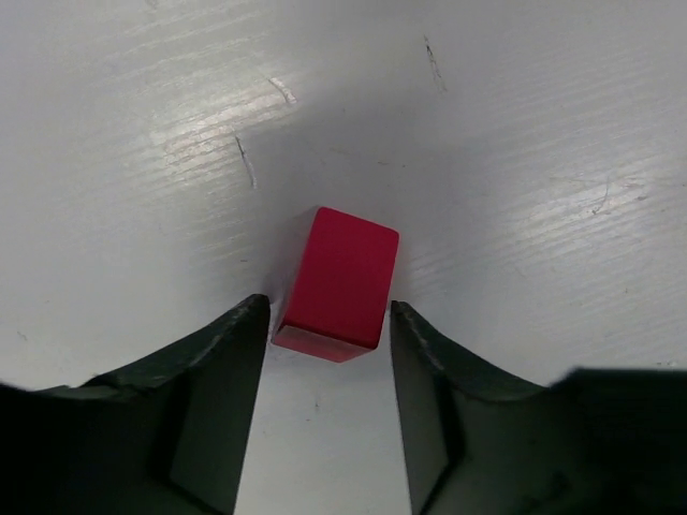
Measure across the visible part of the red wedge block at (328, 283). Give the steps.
Real size ≈ 3.1 cm
Edges: (293, 273), (388, 302)
Apparent size = sqrt((388 - 293)^2 + (302 - 273)^2) = 99 px
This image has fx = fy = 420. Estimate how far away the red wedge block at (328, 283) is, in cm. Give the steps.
Depth = focal length * real size / apparent size = 420 * 3.1 / 99 = 13.2 cm
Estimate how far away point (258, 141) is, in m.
0.132
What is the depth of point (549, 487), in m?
0.041
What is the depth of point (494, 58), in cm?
12.5
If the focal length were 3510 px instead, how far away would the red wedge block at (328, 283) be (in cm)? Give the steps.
Depth = focal length * real size / apparent size = 3510 * 3.1 / 99 = 109.9 cm
